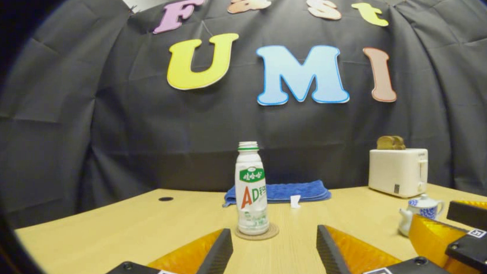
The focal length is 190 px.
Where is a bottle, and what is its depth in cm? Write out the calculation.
Position in the image: (252, 190)
Opposite edges: (234, 190), (266, 187)
Span in the image = √((266 − 234)² + (190 − 187)²) = 32 px
Physical span ≈ 5.9 cm
Distance = focal length × physical span / span in the image = 190 × 5.9 / 32 = 35.0 cm
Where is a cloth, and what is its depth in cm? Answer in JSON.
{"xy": [284, 191], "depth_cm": 61.8}
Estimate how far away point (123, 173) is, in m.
0.739
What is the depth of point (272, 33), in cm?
70.5
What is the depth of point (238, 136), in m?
0.727
